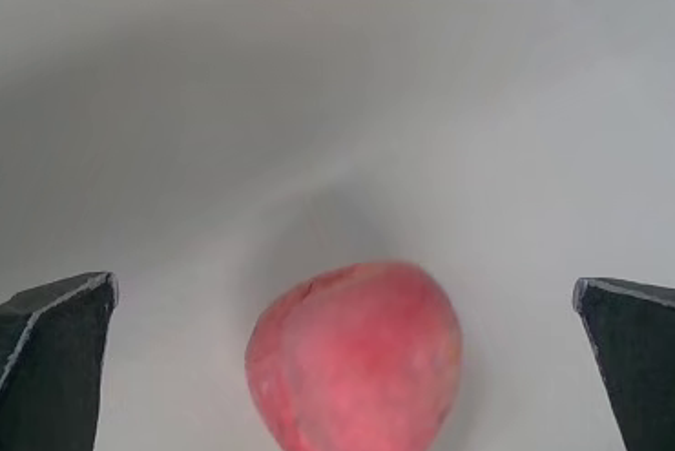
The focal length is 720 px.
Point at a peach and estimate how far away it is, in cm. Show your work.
Pixel: (353, 356)
Endpoints: (247, 373), (458, 373)
Size in pixels = 458 − 247 = 211 px
Physical size ≈ 5.5 cm
Depth = focal length × physical size ÷ size in pixels = 720 × 5.5 ÷ 211 = 18.8 cm
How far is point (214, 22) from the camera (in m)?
0.253
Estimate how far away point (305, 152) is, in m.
0.245
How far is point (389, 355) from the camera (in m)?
0.176
